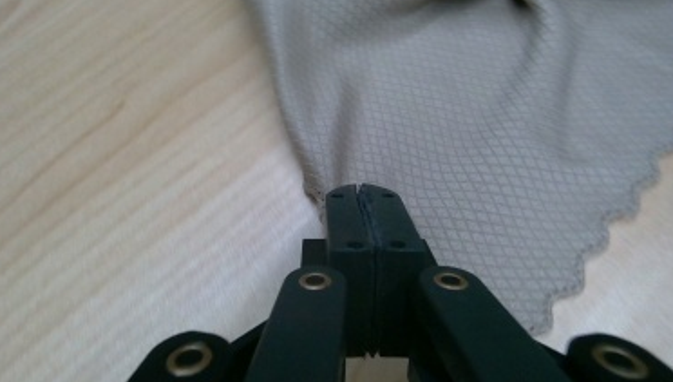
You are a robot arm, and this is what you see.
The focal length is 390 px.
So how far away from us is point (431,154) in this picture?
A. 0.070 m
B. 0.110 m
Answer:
B
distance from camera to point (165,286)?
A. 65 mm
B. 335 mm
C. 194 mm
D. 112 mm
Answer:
D
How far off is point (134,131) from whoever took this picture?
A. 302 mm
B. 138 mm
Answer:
B
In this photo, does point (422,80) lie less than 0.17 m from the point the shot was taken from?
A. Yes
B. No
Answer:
A
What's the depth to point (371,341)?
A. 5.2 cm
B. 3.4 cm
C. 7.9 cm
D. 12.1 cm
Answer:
C
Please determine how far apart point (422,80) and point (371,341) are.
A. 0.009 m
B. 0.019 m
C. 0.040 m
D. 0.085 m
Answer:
D
